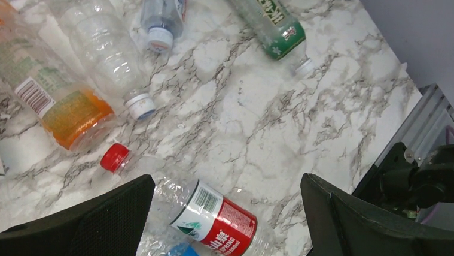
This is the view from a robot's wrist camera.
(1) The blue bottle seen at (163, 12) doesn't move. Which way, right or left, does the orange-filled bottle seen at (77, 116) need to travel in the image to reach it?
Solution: Right.
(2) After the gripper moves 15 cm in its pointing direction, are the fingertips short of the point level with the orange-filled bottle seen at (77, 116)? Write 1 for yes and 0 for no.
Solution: 0
